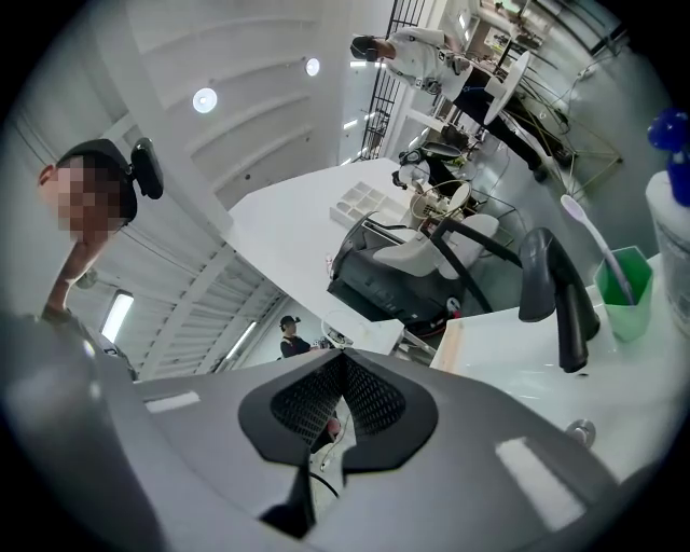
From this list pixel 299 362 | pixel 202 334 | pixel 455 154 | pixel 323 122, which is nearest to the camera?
pixel 299 362

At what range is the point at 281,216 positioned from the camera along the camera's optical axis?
9.107 ft

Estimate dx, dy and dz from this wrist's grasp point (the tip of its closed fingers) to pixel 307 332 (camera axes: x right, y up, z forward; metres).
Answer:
(-0.988, -1.456, 3.828)

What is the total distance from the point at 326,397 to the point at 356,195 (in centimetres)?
315.1

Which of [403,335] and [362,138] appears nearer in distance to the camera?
[403,335]

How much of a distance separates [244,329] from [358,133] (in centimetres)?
759.3

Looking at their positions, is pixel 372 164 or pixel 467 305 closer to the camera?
pixel 467 305

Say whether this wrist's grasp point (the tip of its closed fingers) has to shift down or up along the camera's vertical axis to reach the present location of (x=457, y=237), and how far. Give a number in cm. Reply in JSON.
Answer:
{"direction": "up", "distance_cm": 22.9}

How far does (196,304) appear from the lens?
2019mm

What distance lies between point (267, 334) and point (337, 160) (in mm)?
6792

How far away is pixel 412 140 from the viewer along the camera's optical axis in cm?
453.8

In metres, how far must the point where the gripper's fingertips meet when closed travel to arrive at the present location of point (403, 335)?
0.786

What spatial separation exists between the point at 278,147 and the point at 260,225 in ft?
12.916

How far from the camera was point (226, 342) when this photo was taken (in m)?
3.394

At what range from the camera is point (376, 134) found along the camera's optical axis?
15.538ft

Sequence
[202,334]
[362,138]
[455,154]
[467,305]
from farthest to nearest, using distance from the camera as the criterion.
[362,138] > [202,334] > [455,154] > [467,305]

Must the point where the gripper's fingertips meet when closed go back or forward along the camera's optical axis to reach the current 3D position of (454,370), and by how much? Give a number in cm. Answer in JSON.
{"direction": "forward", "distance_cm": 20.3}

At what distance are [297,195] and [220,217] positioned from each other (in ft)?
5.958

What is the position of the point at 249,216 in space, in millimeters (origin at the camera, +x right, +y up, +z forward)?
(-1838, 1067, 2732)

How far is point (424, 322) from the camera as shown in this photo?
1.199m

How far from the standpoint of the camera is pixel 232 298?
2918 millimetres

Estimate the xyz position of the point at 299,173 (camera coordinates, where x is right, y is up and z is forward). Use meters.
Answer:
(-1.809, 3.757, 5.486)

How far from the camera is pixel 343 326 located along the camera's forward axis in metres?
1.513

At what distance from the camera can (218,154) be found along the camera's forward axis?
313.4cm

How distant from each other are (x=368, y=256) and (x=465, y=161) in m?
4.681

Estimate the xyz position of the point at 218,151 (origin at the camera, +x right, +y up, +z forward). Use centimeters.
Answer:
(-341.2, 321.5, 306.4)

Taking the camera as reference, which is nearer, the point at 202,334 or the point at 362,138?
the point at 202,334
